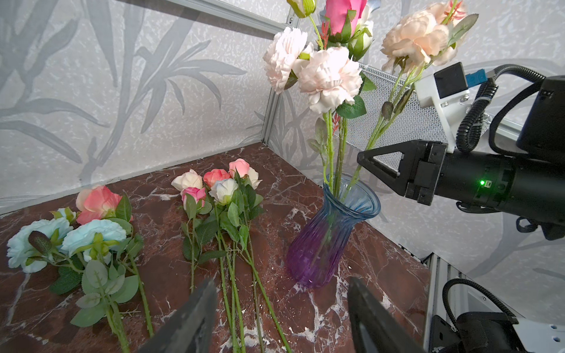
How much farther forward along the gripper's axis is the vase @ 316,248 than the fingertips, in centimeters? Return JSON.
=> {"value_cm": 21.5}
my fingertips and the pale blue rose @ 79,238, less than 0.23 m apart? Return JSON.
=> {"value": false}
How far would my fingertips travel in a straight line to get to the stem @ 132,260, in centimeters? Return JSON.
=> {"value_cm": 38.5}
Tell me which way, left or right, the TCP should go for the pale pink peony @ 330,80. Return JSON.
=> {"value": "right"}
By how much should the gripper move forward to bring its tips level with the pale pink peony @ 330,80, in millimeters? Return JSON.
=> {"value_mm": 174}
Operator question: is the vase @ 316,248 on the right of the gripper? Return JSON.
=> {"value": true}
